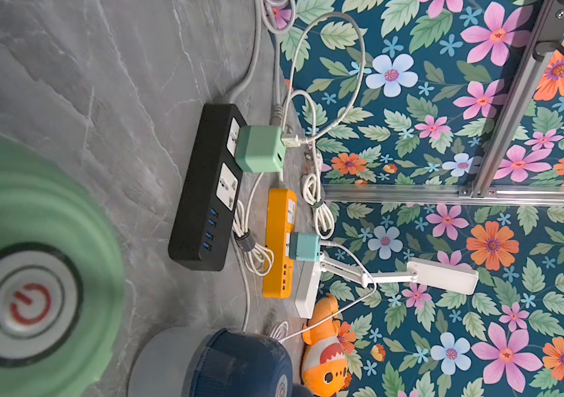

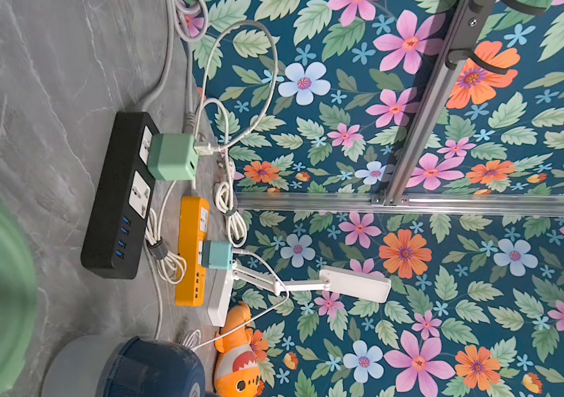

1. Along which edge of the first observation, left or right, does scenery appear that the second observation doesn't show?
left
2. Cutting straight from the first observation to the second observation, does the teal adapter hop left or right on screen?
left
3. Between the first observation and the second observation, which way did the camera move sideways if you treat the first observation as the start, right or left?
right
